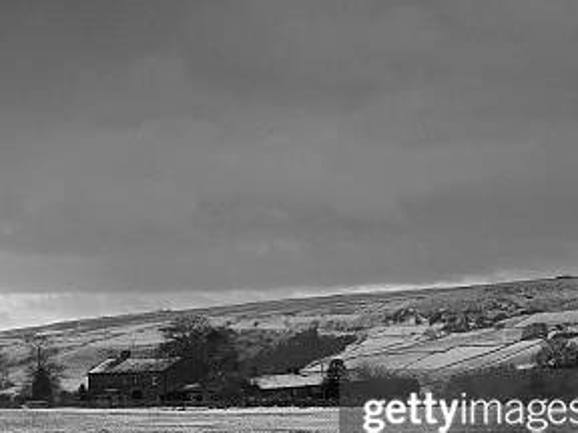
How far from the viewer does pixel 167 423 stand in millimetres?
64045

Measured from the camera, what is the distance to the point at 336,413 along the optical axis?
69.7 meters

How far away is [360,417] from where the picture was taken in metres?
60.7

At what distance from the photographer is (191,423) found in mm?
63212

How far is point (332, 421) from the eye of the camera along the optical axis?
204ft

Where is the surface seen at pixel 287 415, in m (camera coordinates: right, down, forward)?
(-0.07, 13.65, 69.54)

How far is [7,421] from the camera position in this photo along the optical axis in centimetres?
6467

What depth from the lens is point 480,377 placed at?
71890mm

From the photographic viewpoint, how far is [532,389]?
2107 inches

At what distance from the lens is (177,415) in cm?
7365
